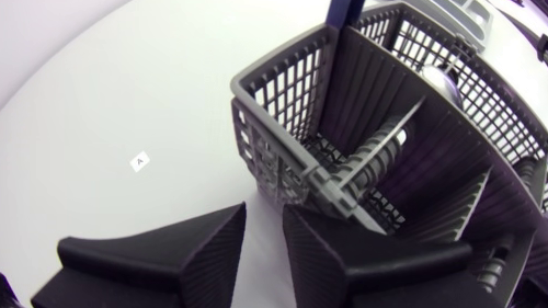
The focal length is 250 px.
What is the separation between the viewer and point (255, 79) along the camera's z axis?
11.1cm

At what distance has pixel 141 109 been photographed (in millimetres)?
240

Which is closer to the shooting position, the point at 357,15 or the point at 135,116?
the point at 357,15

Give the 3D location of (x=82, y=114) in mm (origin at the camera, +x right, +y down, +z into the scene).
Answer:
(-237, -48, 240)

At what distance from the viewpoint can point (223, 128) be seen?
22.8cm

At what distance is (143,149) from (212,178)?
0.260 ft

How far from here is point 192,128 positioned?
22.8 centimetres

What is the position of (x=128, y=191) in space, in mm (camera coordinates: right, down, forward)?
(-132, 35, 197)

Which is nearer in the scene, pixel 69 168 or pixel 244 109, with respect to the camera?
pixel 244 109

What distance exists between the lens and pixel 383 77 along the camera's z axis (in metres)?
0.13

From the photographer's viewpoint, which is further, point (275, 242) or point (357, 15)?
point (275, 242)

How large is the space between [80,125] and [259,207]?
0.24 metres

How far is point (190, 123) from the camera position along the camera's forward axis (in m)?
0.23

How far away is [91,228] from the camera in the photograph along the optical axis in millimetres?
178

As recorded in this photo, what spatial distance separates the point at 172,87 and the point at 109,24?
26.3 centimetres

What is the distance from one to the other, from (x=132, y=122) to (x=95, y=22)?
345 millimetres

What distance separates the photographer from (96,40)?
1.038ft

